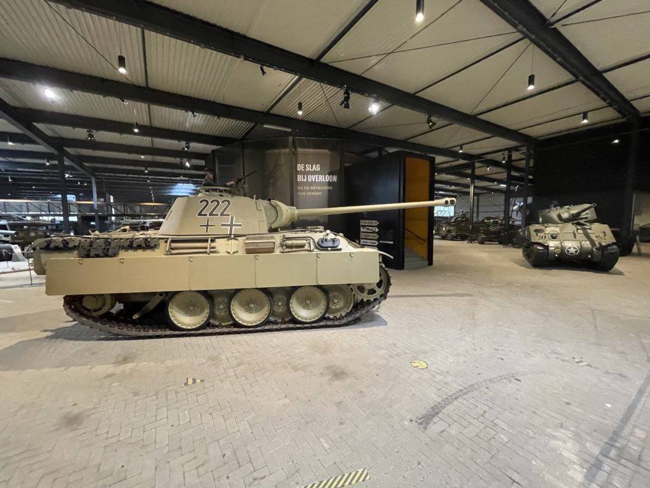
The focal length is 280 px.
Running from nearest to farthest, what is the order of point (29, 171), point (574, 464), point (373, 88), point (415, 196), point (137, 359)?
point (574, 464)
point (137, 359)
point (373, 88)
point (415, 196)
point (29, 171)

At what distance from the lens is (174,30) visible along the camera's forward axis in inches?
208

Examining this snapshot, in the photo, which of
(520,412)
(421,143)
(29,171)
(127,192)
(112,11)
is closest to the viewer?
(520,412)

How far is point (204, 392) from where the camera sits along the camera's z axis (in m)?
3.14

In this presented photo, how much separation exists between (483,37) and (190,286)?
8.26m

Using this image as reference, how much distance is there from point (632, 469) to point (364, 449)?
2028 mm

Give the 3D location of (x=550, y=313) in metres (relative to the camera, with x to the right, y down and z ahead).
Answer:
(4.57, 1.41, 5.62)

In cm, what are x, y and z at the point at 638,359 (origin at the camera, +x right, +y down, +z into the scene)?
(425, 157, 375)

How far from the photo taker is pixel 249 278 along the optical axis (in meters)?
4.71

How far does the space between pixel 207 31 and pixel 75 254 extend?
4.91 meters

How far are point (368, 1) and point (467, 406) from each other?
6.67 metres

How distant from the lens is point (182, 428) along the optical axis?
8.45 feet

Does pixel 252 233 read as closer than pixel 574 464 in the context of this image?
No

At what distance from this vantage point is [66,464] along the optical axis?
219 centimetres

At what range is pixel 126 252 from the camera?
4598mm

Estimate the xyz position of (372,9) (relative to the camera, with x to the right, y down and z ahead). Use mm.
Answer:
(932, -4551, 5383)

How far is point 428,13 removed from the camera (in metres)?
5.54

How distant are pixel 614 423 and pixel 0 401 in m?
6.23

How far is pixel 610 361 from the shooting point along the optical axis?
12.2 feet

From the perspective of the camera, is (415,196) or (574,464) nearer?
(574,464)

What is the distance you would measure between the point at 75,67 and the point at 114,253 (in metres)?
6.03

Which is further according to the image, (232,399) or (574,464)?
(232,399)

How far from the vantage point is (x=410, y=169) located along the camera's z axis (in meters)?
12.0
